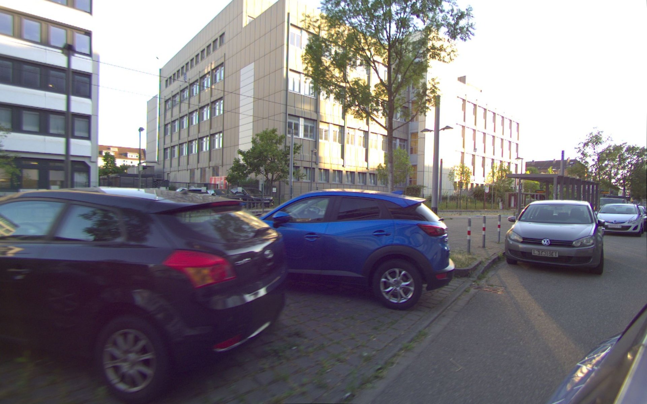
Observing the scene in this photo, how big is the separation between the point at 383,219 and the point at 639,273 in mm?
6041

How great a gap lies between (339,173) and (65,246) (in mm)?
38924

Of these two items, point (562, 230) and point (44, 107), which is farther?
point (44, 107)

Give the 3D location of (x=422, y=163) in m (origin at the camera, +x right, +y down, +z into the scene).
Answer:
(14.69, -4.75, 47.65)

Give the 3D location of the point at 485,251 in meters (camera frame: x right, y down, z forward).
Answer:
(4.13, 1.29, 8.33)

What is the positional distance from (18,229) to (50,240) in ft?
1.85

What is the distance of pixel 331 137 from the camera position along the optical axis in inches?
1562

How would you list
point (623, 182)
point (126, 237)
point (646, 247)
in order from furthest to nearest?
point (623, 182) > point (646, 247) > point (126, 237)

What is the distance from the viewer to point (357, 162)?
42.3 meters

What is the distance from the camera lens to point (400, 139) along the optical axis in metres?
48.4

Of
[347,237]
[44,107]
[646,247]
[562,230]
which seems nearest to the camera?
[347,237]

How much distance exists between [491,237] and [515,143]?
77326mm

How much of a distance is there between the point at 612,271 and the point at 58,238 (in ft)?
30.1

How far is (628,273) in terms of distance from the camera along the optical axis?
6711 millimetres

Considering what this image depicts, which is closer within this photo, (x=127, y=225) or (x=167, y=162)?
(x=127, y=225)

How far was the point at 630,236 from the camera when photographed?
45.4 feet

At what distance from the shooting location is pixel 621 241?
12022mm

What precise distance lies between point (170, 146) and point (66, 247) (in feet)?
221

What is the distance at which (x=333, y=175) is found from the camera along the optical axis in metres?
40.5

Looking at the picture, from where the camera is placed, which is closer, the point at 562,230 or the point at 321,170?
the point at 562,230

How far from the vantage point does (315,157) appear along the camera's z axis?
3784 centimetres

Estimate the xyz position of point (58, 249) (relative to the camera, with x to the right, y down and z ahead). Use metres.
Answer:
(-2.00, 0.38, 2.57)

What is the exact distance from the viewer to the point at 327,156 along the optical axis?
3899cm
